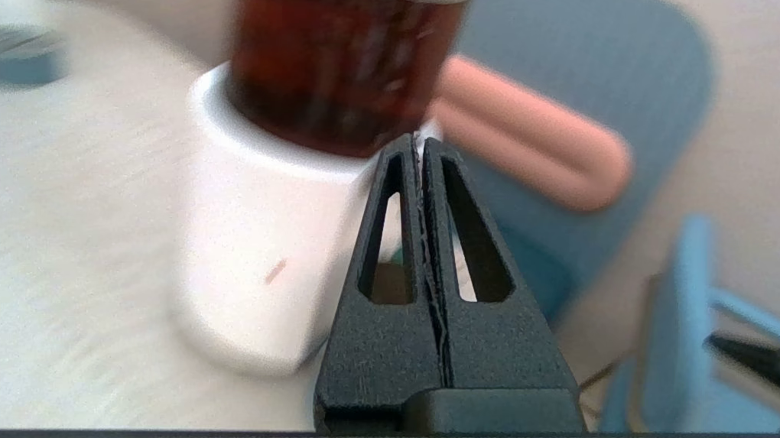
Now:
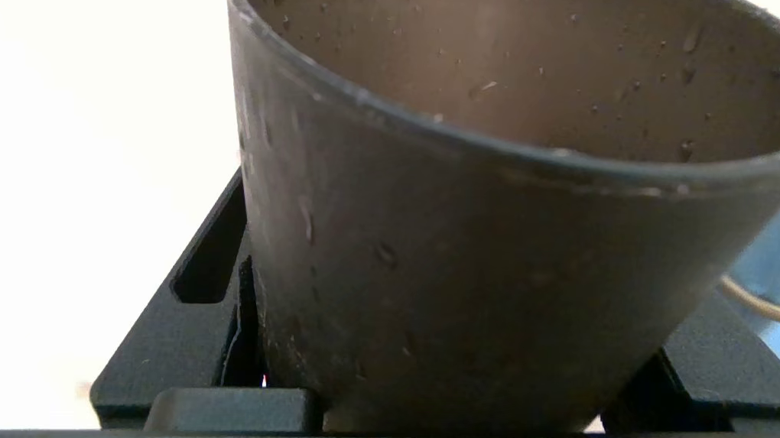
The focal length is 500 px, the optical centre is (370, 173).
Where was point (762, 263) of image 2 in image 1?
[664, 409]
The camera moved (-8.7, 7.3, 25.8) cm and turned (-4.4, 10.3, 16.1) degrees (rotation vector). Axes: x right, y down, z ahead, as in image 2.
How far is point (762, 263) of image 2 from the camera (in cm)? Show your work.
Match in image 1: (664, 409)
Lens distortion: small
Corrected for the turn = (664, 409) rotated by (4.4, -10.3, -16.1) degrees = (590, 278)
Disparity in x = 590 - 762 = -172 px
Pixels from centre = 590 - 370 = 220 px
Depth = (focal length * move right - pixels from centre * move ahead) / disparity = (500 * (-8.7) - 220 * 25.8) / (-172) = (-4350 - 5676) / (-172) = -10026 / (-172) = 58.3 cm
